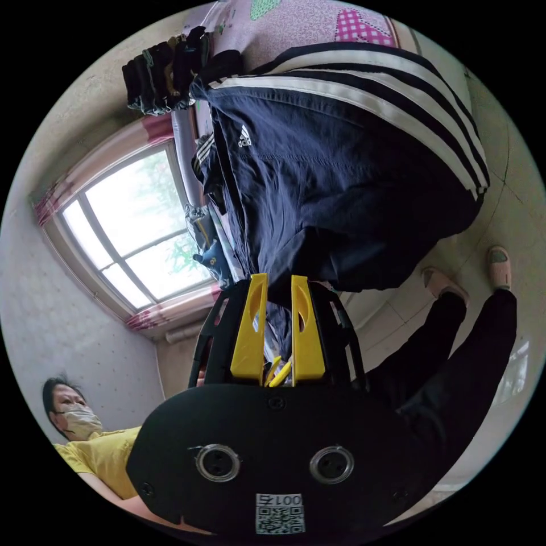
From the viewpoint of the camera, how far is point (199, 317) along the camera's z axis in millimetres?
3330

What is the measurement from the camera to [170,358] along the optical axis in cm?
298.6

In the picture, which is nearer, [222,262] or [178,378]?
[222,262]

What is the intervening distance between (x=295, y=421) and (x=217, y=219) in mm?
1566

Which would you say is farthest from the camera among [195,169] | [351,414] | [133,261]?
[133,261]

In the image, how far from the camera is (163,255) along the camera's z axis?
2.25m

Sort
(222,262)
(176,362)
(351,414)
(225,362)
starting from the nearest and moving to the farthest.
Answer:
(351,414)
(225,362)
(222,262)
(176,362)

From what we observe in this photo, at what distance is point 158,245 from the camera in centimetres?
210.2

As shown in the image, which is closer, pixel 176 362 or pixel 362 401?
pixel 362 401

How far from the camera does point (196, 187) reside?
4.363 ft

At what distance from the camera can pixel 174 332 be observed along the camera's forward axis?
3.16 m

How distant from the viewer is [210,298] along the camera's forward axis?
2.83m

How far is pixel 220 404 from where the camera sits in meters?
0.04

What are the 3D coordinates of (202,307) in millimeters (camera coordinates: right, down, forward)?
(-1398, 558, 2861)

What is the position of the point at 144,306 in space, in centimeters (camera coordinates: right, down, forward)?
(-276.4, 59.0, 267.6)

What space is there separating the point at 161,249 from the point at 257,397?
2849 millimetres

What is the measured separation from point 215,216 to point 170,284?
2063 mm

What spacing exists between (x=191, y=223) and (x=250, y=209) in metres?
1.40

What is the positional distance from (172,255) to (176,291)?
2.912ft

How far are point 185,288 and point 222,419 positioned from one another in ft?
11.18

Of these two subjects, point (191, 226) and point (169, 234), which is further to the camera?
point (169, 234)

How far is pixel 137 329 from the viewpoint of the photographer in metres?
2.54

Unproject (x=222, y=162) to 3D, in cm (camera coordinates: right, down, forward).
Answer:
(-14.0, -30.6, 34.6)
